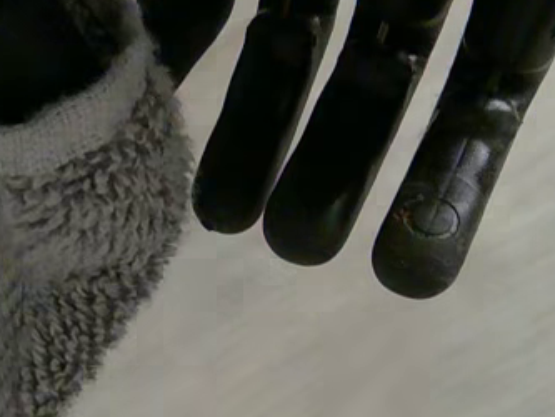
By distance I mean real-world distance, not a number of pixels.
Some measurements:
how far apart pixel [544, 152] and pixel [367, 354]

15.9 cm

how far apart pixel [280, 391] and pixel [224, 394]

3.6 cm

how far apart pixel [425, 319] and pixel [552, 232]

8.9 cm

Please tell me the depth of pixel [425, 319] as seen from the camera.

40.2 cm

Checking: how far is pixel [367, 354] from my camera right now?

40.0 cm

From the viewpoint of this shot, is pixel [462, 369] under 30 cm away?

no

